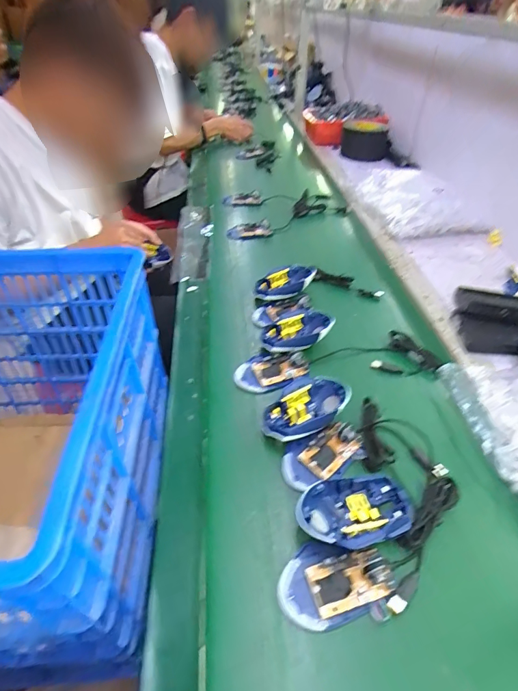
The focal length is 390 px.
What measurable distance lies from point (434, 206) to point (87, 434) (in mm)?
935

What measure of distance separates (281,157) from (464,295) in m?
0.871

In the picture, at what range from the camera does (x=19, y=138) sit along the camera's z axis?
699 millimetres

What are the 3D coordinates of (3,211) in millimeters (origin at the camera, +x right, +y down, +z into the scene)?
(-470, -245, 720)

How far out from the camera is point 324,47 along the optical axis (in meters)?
1.827

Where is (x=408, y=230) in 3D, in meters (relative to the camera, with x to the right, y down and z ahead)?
(0.346, -0.265, 0.909)

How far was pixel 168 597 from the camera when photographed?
38.3cm

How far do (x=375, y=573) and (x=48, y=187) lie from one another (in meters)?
0.849

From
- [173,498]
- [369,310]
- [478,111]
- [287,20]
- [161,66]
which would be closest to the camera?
[173,498]

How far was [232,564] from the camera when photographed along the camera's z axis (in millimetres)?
408

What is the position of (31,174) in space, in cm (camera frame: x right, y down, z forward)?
(-43.4, -32.5, 74.7)

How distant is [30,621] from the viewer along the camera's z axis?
37.0cm

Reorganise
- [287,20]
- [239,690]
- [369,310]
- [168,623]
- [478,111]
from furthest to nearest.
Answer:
[287,20], [478,111], [369,310], [168,623], [239,690]

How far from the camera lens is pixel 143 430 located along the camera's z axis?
0.595m

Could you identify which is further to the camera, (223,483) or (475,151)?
(475,151)

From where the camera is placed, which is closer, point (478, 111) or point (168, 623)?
point (168, 623)

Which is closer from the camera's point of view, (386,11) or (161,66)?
(161,66)

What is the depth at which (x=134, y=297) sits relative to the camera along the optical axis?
54.7 centimetres

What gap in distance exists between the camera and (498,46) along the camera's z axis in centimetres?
127.2

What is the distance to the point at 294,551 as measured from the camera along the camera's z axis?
0.412 meters

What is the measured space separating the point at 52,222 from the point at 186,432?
0.541 metres

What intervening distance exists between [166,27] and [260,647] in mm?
1310

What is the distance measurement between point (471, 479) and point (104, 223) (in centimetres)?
95.9
